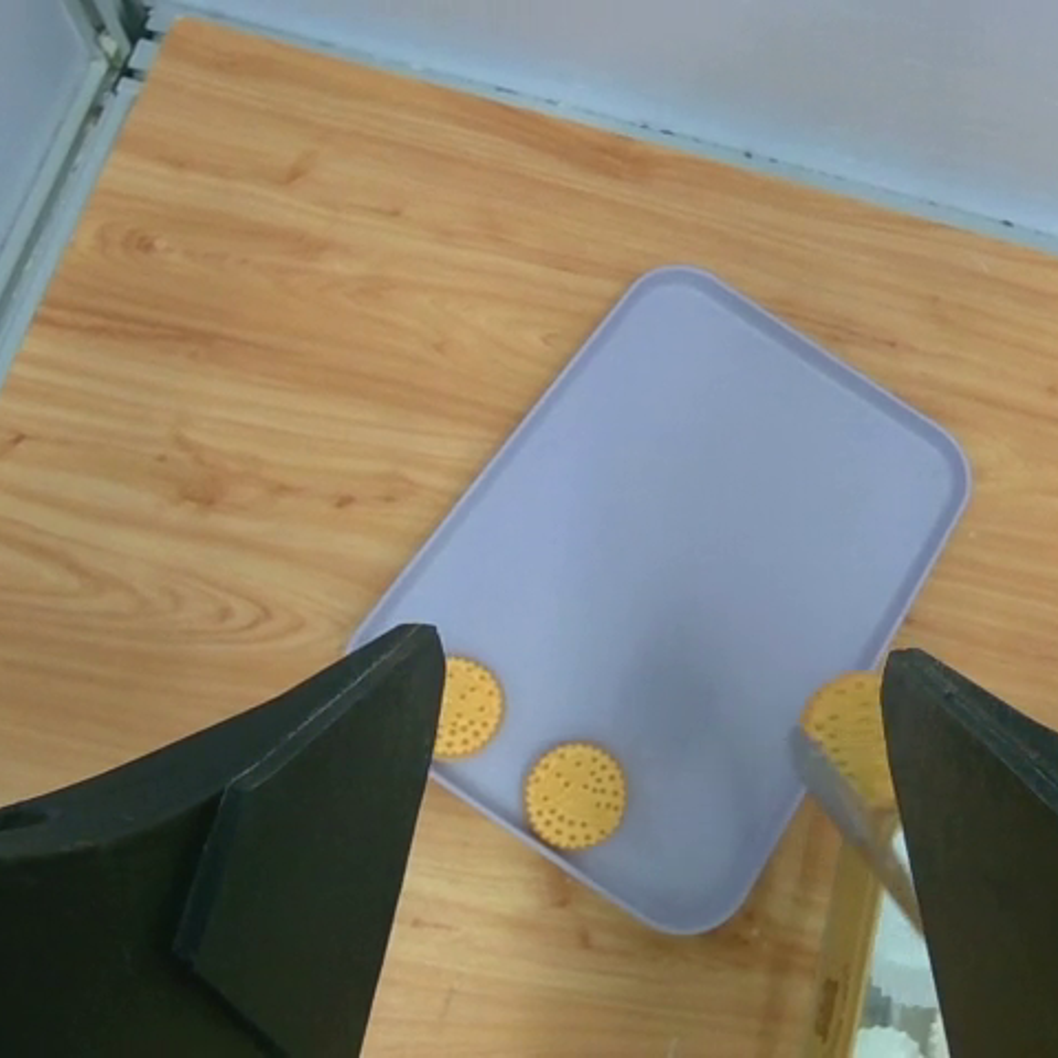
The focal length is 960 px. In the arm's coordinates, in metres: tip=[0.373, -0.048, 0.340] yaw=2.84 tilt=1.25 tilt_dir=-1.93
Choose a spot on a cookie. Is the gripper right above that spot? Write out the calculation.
Cookie: at (578, 781)
Where the gripper would land: (548, 821)
Error right in the picture ≈ 0.013 m
Error up in the picture ≈ 0.019 m
Picture right, in the arm's axes = (cos(yaw), sin(yaw)) = (cos(2.84), sin(2.84)) = (-0.955, 0.297)
Picture up, in the arm's axes = (-sin(yaw), cos(yaw)) = (-0.297, -0.955)
Move = error right × picture right + error up × picture up = 0.013 × (-0.955, 0.297) + 0.019 × (-0.297, -0.955) = (-0.018, -0.014) m
Target = tip + move = (0.373, -0.048) + (-0.018, -0.014) = (0.355, -0.062) m
Length of the move = √((-0.018)² + (-0.014)²) = 0.023 m
Lined up (within 0.02 m)? 0.023 ≥ 0.02, so no
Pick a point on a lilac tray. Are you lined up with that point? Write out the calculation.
Lilac tray: at (675, 560)
Where the gripper would land: (548, 821)
Error right in the picture ≈ 0.057 m
Error up in the picture ≈ 0.132 m
Picture right, in the arm's axes = (cos(yaw), sin(yaw)) = (cos(2.84), sin(2.84)) = (-0.955, 0.297)
Picture up, in the arm's axes = (-sin(yaw), cos(yaw)) = (-0.297, -0.955)
Move = error right × picture right + error up × picture up = 0.057 × (-0.955, 0.297) + 0.132 × (-0.297, -0.955) = (-0.094, -0.109) m
Target = tip + move = (0.373, -0.048) + (-0.094, -0.109) = (0.279, -0.157) m
Length of the move = √((-0.094)² + (-0.109)²) = 0.144 m
Lined up (within 0.02 m)? 0.144 ≥ 0.02, so no
